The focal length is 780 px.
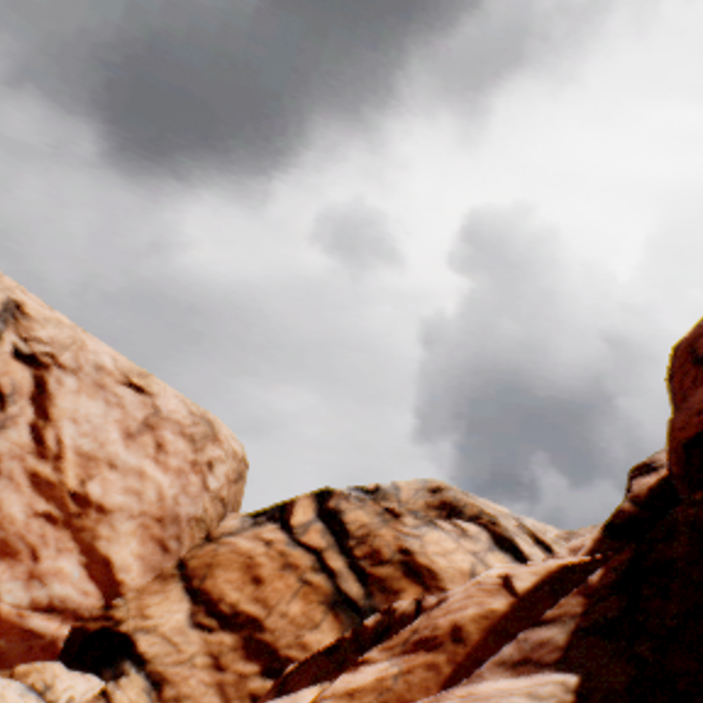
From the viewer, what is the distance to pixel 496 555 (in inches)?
1519

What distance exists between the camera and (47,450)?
3505cm

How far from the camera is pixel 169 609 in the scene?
34.1 meters

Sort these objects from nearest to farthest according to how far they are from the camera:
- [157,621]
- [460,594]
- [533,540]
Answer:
[460,594], [157,621], [533,540]

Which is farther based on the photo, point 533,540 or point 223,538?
point 533,540

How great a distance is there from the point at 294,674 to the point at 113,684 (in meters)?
13.8

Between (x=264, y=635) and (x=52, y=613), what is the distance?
28.2 feet

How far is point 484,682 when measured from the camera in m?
10.9

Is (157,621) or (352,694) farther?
(157,621)

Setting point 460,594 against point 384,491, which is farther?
point 384,491

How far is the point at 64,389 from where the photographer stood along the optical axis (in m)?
36.6

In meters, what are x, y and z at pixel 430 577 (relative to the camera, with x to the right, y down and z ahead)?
(3.45, 9.63, 35.34)

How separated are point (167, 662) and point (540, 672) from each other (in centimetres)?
2431

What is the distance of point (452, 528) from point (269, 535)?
29.3 feet

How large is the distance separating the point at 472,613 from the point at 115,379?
28140 millimetres

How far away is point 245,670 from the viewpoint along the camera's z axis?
3180 cm

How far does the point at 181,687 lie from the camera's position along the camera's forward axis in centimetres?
3073

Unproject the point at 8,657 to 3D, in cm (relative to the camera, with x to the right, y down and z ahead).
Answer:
(-1315, 1154, 3148)

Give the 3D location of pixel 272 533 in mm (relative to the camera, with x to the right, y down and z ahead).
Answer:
(-3846, 8579, 39010)

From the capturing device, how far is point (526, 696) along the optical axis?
896cm

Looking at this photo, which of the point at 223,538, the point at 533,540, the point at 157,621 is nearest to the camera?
the point at 157,621

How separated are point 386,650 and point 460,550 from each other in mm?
22940

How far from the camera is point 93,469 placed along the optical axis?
3606 cm
